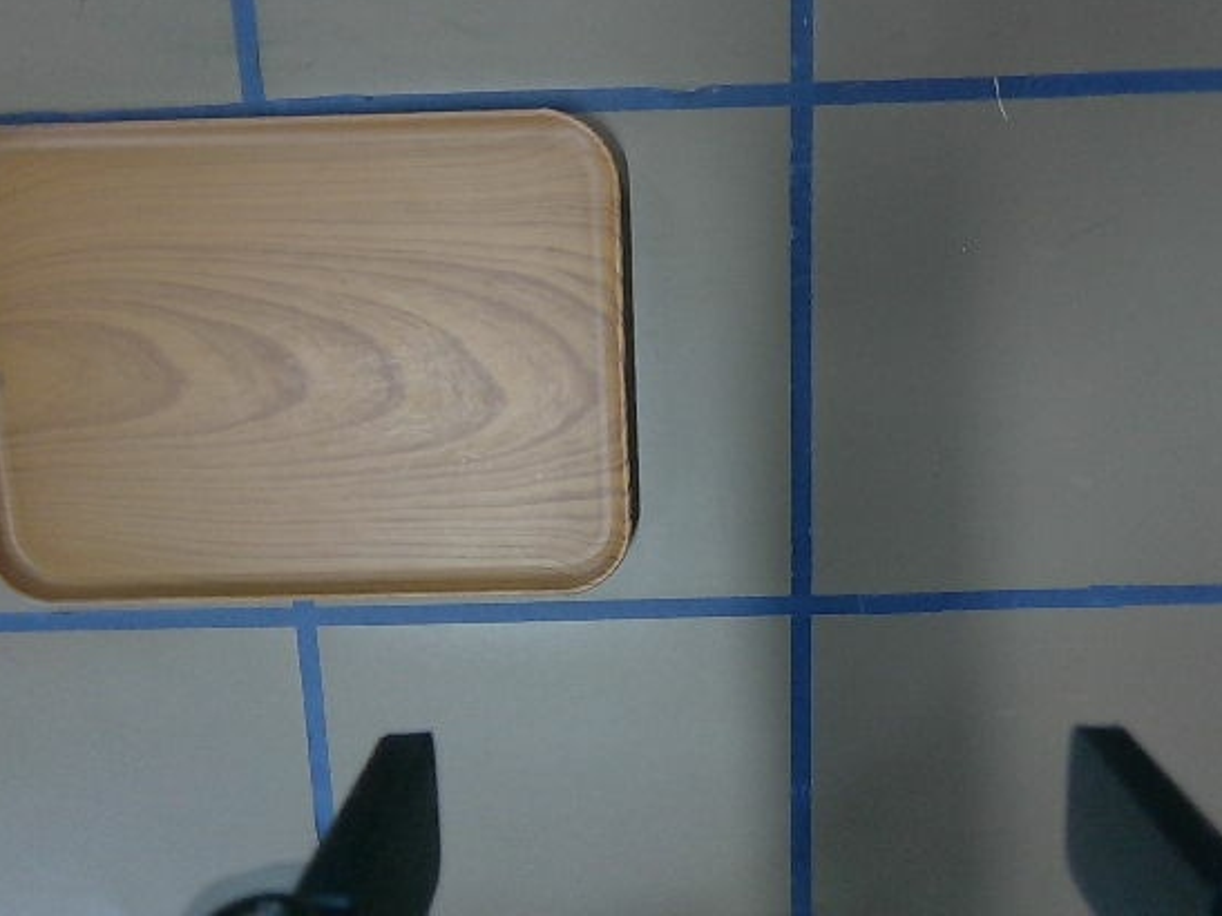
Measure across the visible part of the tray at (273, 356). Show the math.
Real size ≈ 22.7 cm
Opposite edges: (281, 118), (294, 596)
Size in the image = √((294 − 281)² + (596 − 118)²) = 478 px
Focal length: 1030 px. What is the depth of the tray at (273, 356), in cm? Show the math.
Distance from the camera = focal length × real size ÷ size in the image = 1030 × 22.7 ÷ 478 = 48.9 cm
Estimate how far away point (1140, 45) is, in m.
0.450
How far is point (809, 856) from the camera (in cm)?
53.0
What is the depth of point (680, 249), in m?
0.470
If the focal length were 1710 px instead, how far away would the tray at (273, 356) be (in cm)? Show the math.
Distance from the camera = focal length × real size ÷ size in the image = 1710 × 22.7 ÷ 478 = 81.2 cm
